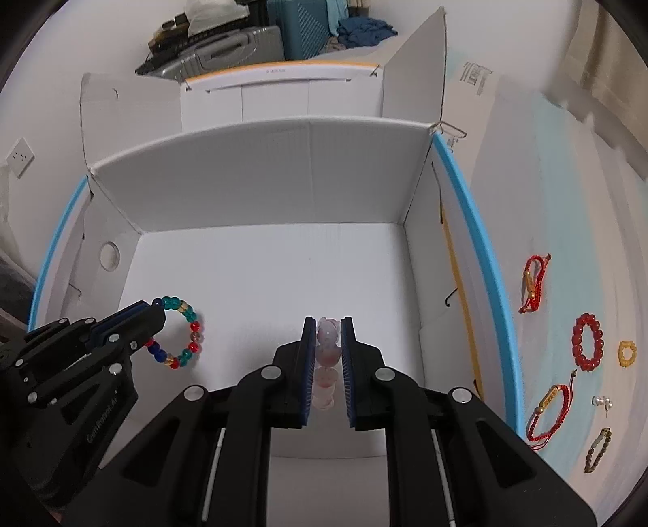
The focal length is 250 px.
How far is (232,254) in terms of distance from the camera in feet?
0.780

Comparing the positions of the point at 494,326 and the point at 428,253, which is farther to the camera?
the point at 428,253

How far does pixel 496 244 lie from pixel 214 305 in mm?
311

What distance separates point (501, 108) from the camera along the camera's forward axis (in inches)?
18.25

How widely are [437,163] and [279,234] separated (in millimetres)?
164

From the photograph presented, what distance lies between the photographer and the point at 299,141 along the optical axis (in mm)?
170

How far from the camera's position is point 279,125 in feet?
0.514

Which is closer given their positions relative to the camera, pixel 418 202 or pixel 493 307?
pixel 493 307

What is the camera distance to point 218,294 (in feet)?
0.713

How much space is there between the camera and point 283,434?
162mm

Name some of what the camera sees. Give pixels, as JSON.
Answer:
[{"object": "red bead bracelet", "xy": [588, 341]}, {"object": "brown bracelet", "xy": [597, 450]}, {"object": "pale pink bead bracelet", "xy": [327, 357]}, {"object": "red-and-gold cord bracelet", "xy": [549, 412]}, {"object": "small yellow ring", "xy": [627, 354]}, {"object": "red cord bracelet", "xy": [533, 284]}]

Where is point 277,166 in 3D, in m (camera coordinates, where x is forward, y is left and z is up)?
(0.190, 0.044, 0.079)

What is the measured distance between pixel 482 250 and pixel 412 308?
0.368 feet

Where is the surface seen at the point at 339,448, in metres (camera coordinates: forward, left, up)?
(0.157, -0.006, -0.145)

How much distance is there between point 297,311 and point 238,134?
15.2cm

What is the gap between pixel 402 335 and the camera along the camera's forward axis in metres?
0.201

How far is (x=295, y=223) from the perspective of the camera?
25.5cm
